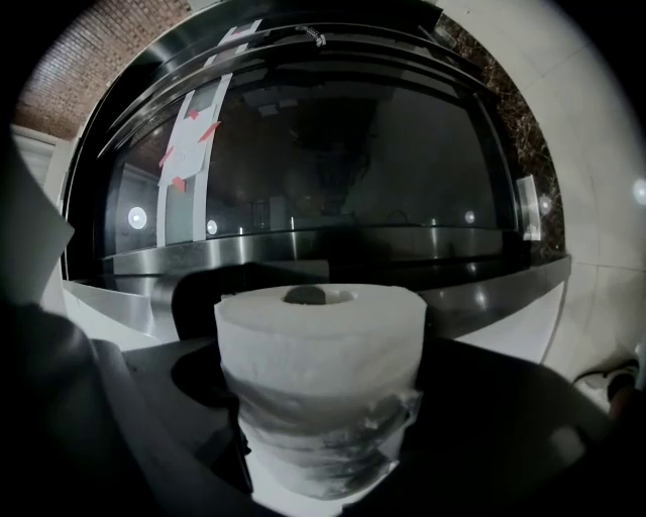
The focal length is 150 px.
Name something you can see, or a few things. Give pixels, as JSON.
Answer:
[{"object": "toilet paper roll", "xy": [322, 373]}]

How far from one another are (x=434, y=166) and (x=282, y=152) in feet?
1.407

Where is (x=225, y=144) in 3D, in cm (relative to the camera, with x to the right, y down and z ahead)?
(-29.6, -33.7, 34.8)

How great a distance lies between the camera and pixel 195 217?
0.364 metres

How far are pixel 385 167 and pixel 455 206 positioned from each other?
239mm

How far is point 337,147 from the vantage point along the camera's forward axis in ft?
1.136

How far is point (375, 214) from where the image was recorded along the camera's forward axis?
1.154 feet

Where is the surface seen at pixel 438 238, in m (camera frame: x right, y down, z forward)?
(0.298, -0.047, 0.341)

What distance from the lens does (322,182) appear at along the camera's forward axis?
13.89 inches

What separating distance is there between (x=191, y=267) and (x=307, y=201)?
14.92 inches

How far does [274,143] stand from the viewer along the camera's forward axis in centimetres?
34.8

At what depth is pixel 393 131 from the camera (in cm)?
33.9

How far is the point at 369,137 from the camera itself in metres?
0.342

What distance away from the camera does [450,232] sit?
339 mm

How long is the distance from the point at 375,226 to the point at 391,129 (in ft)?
0.980
